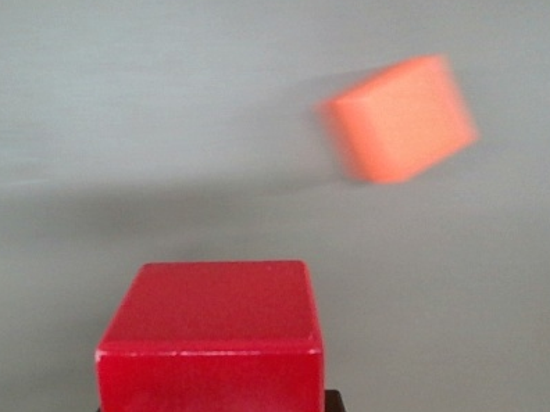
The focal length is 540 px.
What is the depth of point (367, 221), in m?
0.324
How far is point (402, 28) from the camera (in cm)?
31.2
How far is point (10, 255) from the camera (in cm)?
29.0
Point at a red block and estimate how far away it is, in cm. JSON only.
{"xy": [213, 379], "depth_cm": 11.8}
